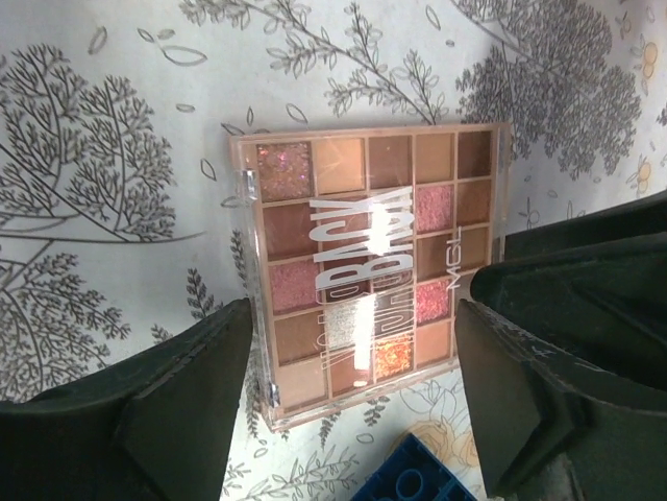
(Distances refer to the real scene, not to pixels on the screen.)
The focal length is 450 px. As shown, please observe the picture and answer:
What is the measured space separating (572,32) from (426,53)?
0.08 metres

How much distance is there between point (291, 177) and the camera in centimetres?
14.5

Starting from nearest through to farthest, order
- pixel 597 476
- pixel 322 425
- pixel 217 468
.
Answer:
pixel 597 476
pixel 217 468
pixel 322 425

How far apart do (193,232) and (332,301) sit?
0.05 metres

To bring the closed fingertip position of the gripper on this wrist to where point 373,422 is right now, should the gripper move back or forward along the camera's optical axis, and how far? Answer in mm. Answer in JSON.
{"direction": "forward", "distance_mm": 42}

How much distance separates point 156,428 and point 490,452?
0.260 ft

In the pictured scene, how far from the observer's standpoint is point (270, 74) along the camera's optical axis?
0.14m

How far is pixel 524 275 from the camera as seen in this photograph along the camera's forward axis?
14.5 cm

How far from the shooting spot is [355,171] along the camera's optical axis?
153 mm

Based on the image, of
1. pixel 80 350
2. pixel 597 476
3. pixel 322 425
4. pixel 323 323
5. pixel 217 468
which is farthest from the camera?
pixel 322 425

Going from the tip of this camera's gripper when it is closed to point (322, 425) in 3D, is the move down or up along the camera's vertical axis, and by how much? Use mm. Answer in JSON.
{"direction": "down", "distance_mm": 50}

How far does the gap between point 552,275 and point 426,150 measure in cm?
6.3

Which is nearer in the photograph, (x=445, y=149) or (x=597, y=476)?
(x=597, y=476)

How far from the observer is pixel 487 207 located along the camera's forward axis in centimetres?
18.2

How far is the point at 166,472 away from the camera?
3.10 inches

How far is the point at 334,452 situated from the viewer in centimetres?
18.5

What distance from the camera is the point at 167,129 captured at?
0.433 feet

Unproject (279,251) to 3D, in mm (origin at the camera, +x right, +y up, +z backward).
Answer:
(-17, 0, -147)

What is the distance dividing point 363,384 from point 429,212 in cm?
7.2

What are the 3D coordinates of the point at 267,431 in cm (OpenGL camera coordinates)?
(-2.5, -6.8, -17.0)

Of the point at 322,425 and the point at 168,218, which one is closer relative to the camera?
the point at 168,218

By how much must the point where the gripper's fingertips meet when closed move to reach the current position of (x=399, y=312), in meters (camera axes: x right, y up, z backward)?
(0.017, -0.004, -0.025)

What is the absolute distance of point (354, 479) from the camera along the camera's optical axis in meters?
0.19

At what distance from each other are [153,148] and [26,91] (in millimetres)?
31

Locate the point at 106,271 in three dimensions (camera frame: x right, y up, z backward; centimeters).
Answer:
(-6.5, -0.6, -13.4)

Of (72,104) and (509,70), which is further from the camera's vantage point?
(509,70)

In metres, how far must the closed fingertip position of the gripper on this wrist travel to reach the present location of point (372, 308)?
0.02
